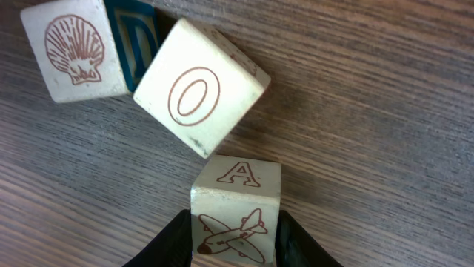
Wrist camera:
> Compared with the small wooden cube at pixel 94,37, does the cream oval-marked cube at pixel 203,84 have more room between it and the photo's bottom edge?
no
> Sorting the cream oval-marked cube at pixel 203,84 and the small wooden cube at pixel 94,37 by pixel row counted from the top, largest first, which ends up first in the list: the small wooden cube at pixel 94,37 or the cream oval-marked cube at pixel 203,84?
the cream oval-marked cube
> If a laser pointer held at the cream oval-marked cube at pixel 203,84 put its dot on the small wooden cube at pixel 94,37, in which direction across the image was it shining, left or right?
left
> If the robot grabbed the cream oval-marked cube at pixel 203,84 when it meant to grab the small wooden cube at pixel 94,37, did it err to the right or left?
right
